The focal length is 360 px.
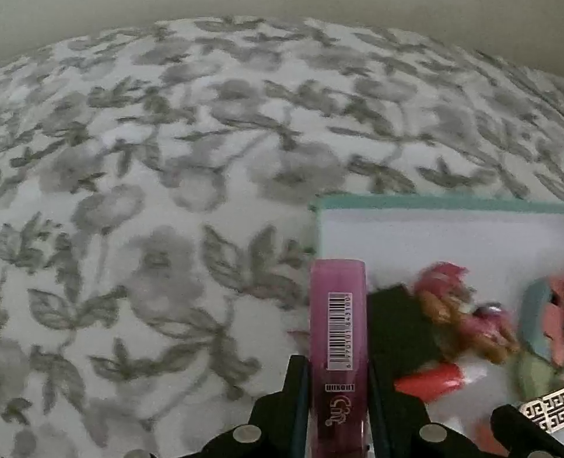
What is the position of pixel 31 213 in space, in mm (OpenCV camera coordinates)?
(-232, -23, 272)

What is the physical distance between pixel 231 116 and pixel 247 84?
5.8cm

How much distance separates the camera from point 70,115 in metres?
0.34

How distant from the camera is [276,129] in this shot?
0.30m

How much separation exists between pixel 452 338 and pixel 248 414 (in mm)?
137

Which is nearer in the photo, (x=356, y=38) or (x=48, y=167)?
(x=48, y=167)

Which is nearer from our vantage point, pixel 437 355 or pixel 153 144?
pixel 437 355

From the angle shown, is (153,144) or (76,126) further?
(76,126)

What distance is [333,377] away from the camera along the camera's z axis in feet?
0.35

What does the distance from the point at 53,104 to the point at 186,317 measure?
0.33 m

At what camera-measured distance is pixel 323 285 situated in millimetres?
120

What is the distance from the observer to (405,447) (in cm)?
6.8

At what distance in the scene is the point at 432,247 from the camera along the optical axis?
0.815 ft

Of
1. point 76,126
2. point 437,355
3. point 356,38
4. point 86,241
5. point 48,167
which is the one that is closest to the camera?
point 437,355

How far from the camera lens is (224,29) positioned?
1.359 feet

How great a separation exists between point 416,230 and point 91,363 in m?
0.25

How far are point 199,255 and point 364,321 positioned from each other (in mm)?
161

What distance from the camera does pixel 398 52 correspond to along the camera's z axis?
0.39m

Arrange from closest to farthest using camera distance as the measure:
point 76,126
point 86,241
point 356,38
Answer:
point 86,241
point 76,126
point 356,38

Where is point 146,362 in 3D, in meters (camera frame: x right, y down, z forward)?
(-0.091, 0.083, 0.211)

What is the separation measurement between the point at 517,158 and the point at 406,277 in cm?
20.1

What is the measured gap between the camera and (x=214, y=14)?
0.46 meters

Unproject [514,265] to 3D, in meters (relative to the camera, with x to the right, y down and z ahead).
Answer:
(0.183, 0.025, 0.241)
